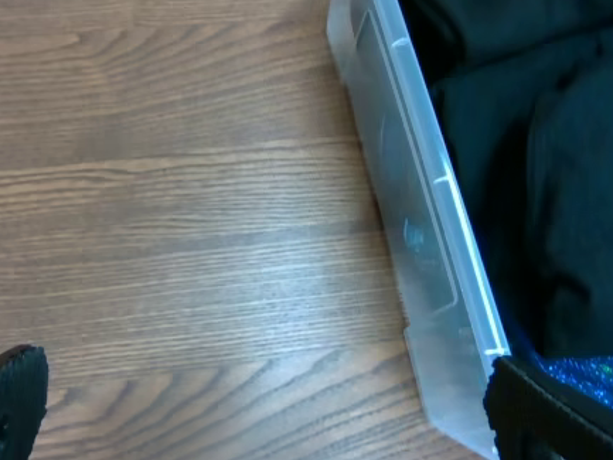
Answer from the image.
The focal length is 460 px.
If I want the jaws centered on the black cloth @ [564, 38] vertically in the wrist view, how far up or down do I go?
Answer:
Up by 0.045 meters
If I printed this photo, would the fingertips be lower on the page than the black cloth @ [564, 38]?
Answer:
Yes
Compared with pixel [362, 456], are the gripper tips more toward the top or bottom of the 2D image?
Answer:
Top
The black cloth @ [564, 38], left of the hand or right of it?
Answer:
Right
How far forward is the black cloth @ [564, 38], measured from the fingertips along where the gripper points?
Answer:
0.211 meters
